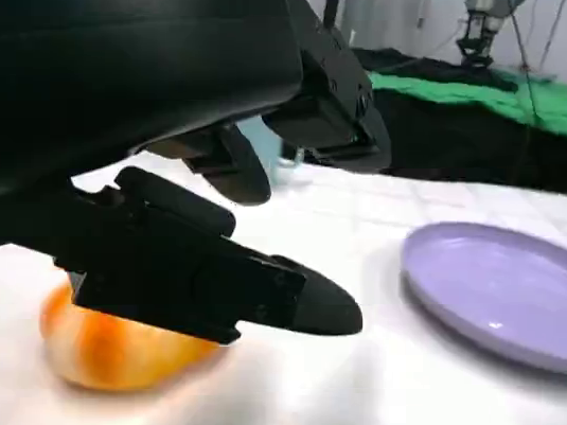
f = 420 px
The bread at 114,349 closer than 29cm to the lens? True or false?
true
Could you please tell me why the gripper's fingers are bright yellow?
They are actually black.
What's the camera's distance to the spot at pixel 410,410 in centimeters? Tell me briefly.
Estimated at 23.3cm.
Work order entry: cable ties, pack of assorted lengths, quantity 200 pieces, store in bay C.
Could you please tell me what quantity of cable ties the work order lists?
The work order lists 200 pieces.
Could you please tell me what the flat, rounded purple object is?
It looks like a purple plate.
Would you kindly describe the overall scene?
A black robotic gripper reaches in over a white tabletop, with a blurry orange and cream-coloured item beneath it and a round, flat item off to the right. In the background there is a pale blue object, along with black and green material and some equipment with hanging cables.
